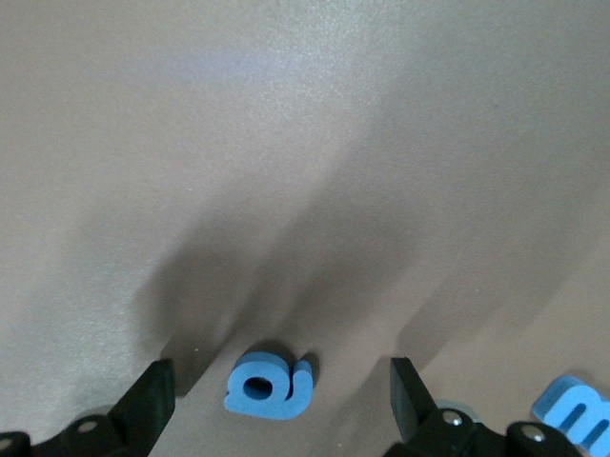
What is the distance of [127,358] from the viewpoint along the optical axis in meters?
0.144

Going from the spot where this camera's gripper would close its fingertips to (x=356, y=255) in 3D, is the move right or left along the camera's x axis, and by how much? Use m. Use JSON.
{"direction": "right", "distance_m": 0.030}

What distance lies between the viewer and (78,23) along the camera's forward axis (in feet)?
0.403

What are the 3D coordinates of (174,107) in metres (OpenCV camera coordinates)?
(-0.047, -0.043, 0.129)

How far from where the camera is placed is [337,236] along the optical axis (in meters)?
0.141

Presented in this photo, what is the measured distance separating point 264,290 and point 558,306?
4.80 inches

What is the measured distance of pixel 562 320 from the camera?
154mm

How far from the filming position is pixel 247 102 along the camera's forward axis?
5.15 inches

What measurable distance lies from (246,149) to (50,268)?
0.085m

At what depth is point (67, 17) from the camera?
0.401 ft

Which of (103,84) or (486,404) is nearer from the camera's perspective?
(103,84)

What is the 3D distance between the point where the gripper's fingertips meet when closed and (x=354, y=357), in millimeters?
34

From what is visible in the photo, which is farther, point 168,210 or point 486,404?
point 486,404

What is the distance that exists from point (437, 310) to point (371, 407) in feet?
0.164

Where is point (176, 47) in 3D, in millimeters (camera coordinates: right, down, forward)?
(-45, -63, 126)

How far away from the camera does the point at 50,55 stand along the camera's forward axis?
0.124 metres

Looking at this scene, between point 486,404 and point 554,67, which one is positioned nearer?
point 554,67

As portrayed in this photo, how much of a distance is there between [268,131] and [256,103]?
0.035 feet

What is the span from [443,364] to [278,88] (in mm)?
128

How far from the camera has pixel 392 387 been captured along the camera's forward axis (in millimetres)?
144

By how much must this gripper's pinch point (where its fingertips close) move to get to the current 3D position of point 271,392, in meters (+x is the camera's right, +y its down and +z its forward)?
(-0.003, 0.004, -0.021)

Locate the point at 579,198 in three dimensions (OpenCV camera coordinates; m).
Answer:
(0.108, -0.013, 0.145)

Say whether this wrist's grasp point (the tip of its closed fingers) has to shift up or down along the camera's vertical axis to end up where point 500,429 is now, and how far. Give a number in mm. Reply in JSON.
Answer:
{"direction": "down", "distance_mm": 28}

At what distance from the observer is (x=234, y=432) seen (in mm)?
152

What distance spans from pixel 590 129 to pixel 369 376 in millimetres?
130
